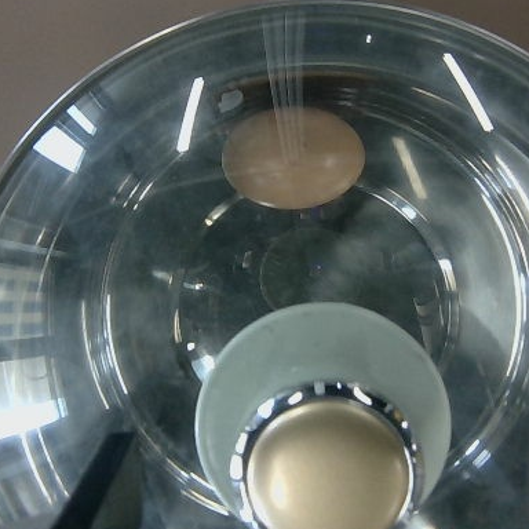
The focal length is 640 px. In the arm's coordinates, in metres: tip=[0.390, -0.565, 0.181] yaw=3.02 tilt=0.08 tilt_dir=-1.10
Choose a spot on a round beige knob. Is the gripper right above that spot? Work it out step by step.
Round beige knob: pixel (328, 466)
Spot straight below the gripper: (329, 443)
Offset right in the picture ≈ -0.001 m
Offset up in the picture ≈ 0.002 m
Picture right, in the arm's axes = (cos(yaw), sin(yaw)) = (cos(3.02), sin(3.02)) = (-0.993, 0.121)
Picture up, in the arm's axes = (-sin(yaw), cos(yaw)) = (-0.121, -0.993)
Move = offset right × picture right + offset up × picture up = -0.001 × (-0.993, 0.121) + 0.002 × (-0.121, -0.993) = (0.001, -0.002) m
Goal = tip + move = (0.390, -0.565) + (0.001, -0.002) = (0.391, -0.567) m
Length of the move = √(0.001² + (-0.002)²) = 0.002 m
Lined up (within 0.02 m)? 0.002 < 0.02, so yes
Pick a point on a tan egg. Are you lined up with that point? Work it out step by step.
Tan egg: pixel (292, 159)
Spot straight below the gripper: (329, 443)
Offset right in the picture ≈ -0.012 m
Offset up in the picture ≈ 0.077 m
Picture right, in the arm's axes = (cos(yaw), sin(yaw)) = (cos(3.02), sin(3.02)) = (-0.993, 0.121)
Picture up, in the arm's axes = (-sin(yaw), cos(yaw)) = (-0.121, -0.993)
Move = offset right × picture right + offset up × picture up = -0.012 × (-0.993, 0.121) + 0.077 × (-0.121, -0.993) = (0.003, -0.078) m
Goal = tip + move = (0.390, -0.565) + (0.003, -0.078) = (0.393, -0.643) m
Length of the move = √(0.003² + (-0.078)²) = 0.078 m
Lined up (within 0.02 m)? 0.078 ≥ 0.02, so no
